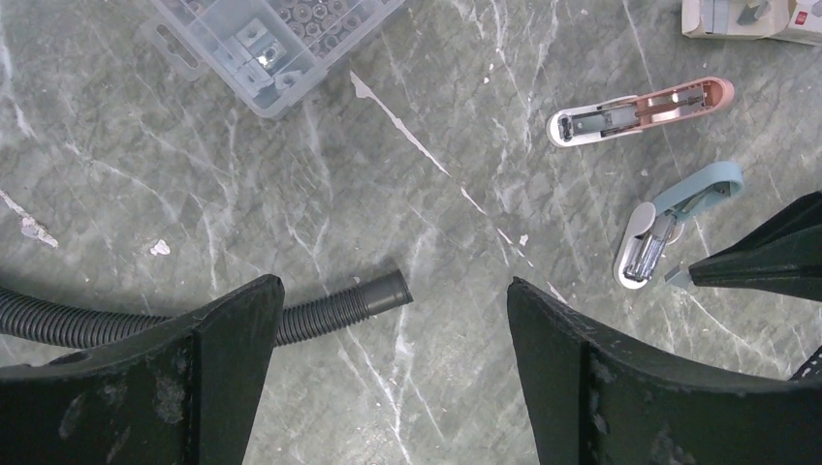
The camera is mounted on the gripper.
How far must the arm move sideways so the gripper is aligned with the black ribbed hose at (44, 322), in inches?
Left: 9in

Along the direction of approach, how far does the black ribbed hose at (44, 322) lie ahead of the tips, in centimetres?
Roughly 4cm

